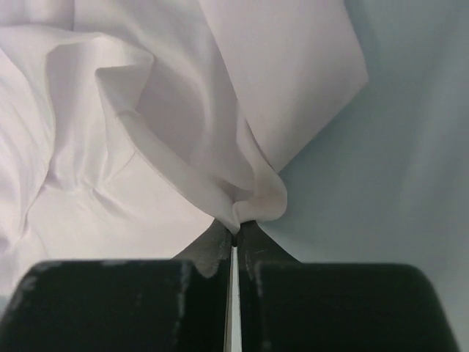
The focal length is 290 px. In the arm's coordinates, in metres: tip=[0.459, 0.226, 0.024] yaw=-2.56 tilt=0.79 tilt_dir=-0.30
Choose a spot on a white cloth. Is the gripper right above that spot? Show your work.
White cloth: at (154, 115)
Spot straight below the gripper: (236, 206)
Gap right in the image ≈ -0.052 m
Gap up in the image ≈ 0.043 m
Image right, in the arm's axes = (cos(yaw), sin(yaw)) = (cos(-2.56), sin(-2.56)) = (-0.836, -0.549)
Image up, in the arm's axes = (-sin(yaw), cos(yaw)) = (0.549, -0.836)
Move = gap right · image right + gap up · image up = -0.052 · (-0.836, -0.549) + 0.043 · (0.549, -0.836) = (0.067, -0.007) m
Goal = tip + move = (0.459, 0.226) + (0.067, -0.007) = (0.526, 0.219) m
Distance to move = √(0.067² + (-0.007)²) = 0.067 m
Lined up (within 0.02 m)? 0.067 ≥ 0.02, so no
